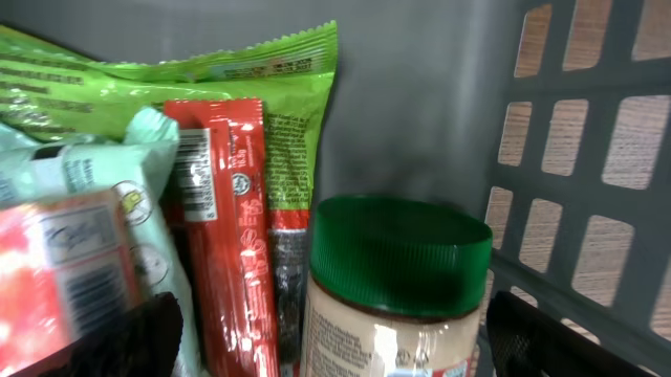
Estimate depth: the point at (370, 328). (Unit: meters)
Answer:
About 0.11 meters.
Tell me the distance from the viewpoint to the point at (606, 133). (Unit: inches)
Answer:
About 4 inches.
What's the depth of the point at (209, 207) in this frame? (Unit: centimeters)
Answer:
About 12 centimeters.
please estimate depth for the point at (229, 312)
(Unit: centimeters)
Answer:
About 13 centimeters.
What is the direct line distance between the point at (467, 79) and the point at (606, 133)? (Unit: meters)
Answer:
About 0.06 meters.
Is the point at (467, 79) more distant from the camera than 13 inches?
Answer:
No.
